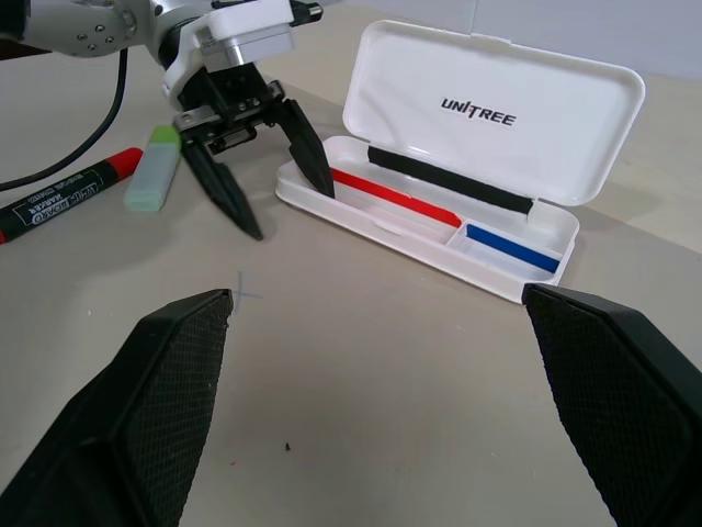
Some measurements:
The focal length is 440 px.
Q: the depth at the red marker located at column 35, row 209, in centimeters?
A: 28.8 centimeters
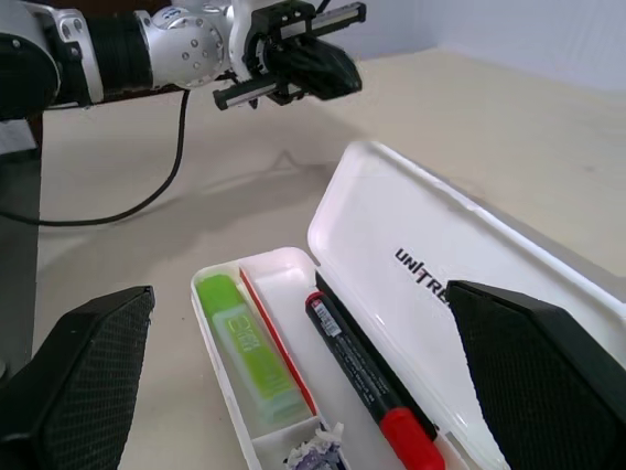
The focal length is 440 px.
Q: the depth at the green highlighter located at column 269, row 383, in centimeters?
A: 23.4 centimeters
